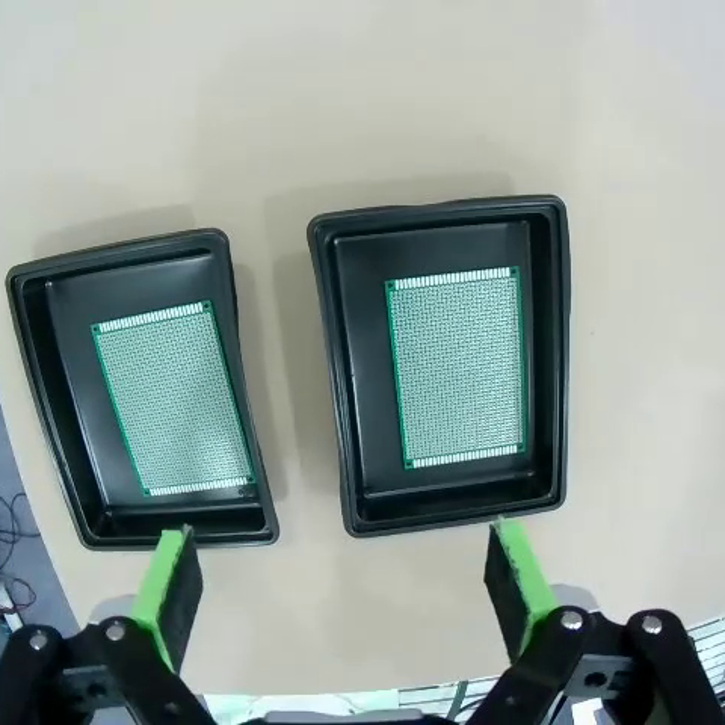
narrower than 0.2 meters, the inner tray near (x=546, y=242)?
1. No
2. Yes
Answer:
2
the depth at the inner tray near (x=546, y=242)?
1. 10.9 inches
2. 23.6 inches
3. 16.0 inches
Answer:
1
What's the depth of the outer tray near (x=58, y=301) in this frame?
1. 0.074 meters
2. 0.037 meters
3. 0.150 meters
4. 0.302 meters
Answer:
4
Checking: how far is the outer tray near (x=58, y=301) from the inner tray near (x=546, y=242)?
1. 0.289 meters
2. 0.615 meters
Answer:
1
